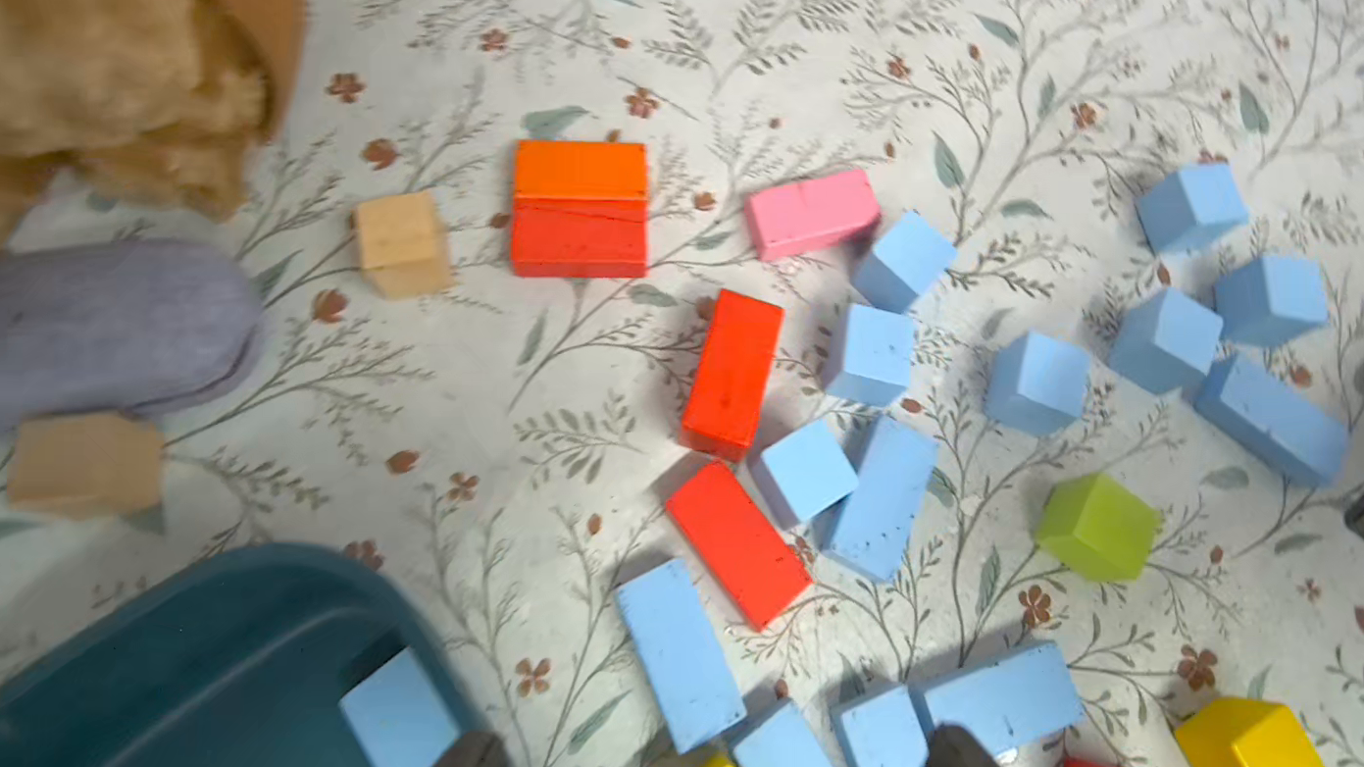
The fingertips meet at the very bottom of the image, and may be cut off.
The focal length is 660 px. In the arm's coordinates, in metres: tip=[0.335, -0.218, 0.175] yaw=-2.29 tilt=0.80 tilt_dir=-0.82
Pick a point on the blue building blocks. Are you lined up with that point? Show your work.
Blue building blocks: at (884, 497)
Where the gripper would land if lowered vertically: (691, 678)
Offset right in the picture ≈ 0.080 m
Offset up in the picture ≈ 0.063 m
Picture right, in the arm's axes = (cos(yaw), sin(yaw)) = (cos(-2.29), sin(-2.29)) = (-0.659, -0.752)
Picture up, in the arm's axes = (-sin(yaw), cos(yaw)) = (0.752, -0.659)
Move = offset right * picture right + offset up * picture up = 0.080 * (-0.659, -0.752) + 0.063 * (0.752, -0.659) = (-0.005, -0.102) m
Goal = tip + move = (0.335, -0.218) + (-0.005, -0.102) = (0.330, -0.320) m
Distance to move = sqrt((-0.005)^2 + (-0.102)^2) = 0.102 m
Lined up (within 0.02 m)? 0.102 >= 0.02, so no
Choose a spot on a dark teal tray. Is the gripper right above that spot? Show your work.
Dark teal tray: at (140, 722)
Where the gripper would land if lowered vertically: (691, 678)
Offset right in the picture ≈ -0.186 m
Offset up in the picture ≈ -0.012 m
Picture right, in the arm's axes = (cos(yaw), sin(yaw)) = (cos(-2.29), sin(-2.29)) = (-0.659, -0.752)
Picture up, in the arm's axes = (-sin(yaw), cos(yaw)) = (0.752, -0.659)
Move = offset right * picture right + offset up * picture up = -0.186 * (-0.659, -0.752) + (-0.012) * (0.752, -0.659) = (0.114, 0.148) m
Goal = tip + move = (0.335, -0.218) + (0.114, 0.148) = (0.449, -0.070) m
Distance to move = sqrt(0.114^2 + 0.148^2) = 0.187 m
Lined up (within 0.02 m)? 0.187 >= 0.02, so no
